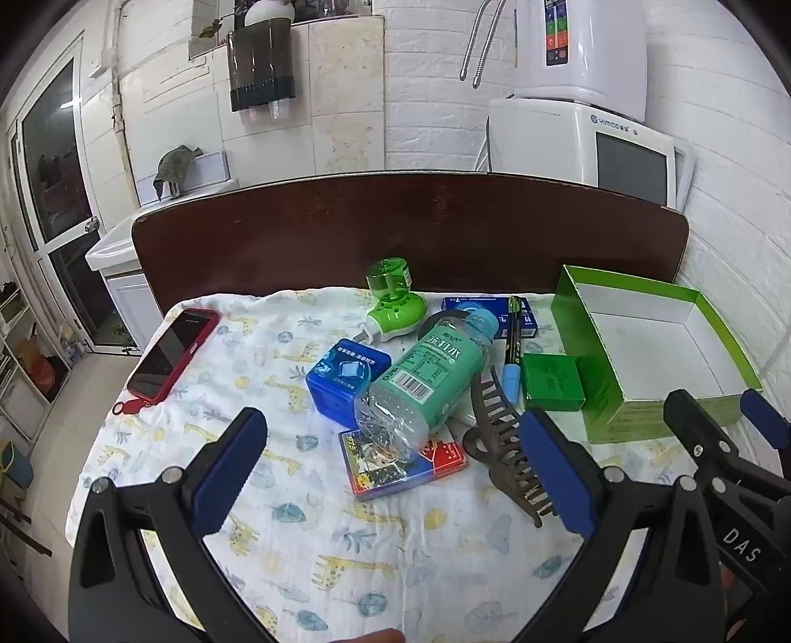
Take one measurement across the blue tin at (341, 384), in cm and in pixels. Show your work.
Actual span ≈ 7.1 cm
Opposite edges: (325, 416), (362, 344)
Apparent span = √((362 - 325)² + (416 - 344)²) = 81 px
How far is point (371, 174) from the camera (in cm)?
28.5
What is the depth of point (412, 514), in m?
0.191
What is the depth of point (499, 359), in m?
0.308
